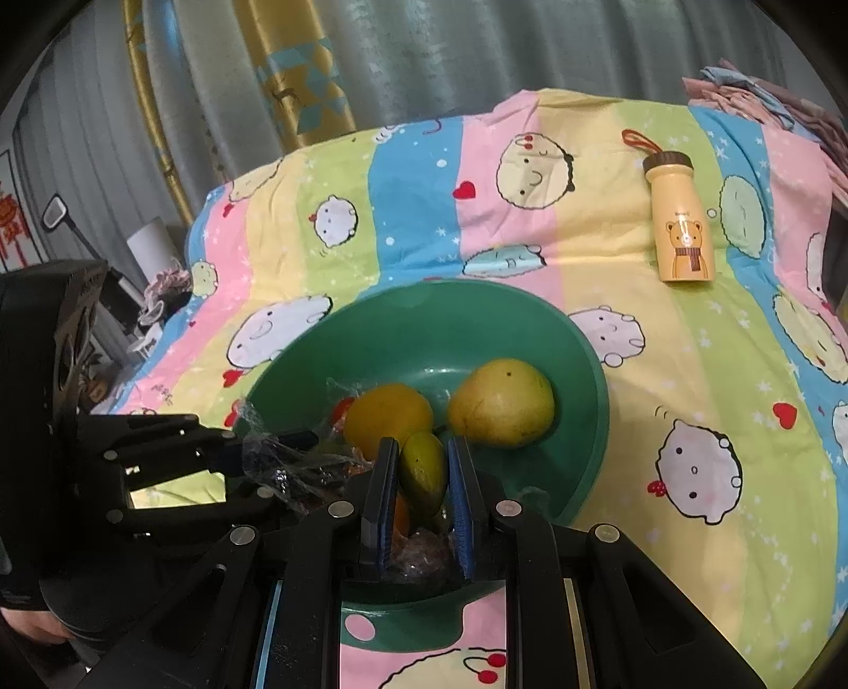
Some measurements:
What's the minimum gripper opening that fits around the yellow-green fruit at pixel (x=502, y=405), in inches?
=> 2.5 in
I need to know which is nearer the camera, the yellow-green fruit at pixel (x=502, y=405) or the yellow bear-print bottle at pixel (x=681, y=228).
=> The yellow-green fruit
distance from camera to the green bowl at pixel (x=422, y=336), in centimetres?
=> 24.6 cm
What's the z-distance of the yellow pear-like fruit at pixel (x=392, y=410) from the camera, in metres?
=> 0.192 m
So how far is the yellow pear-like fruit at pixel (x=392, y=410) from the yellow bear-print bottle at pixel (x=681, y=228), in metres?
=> 0.318 m
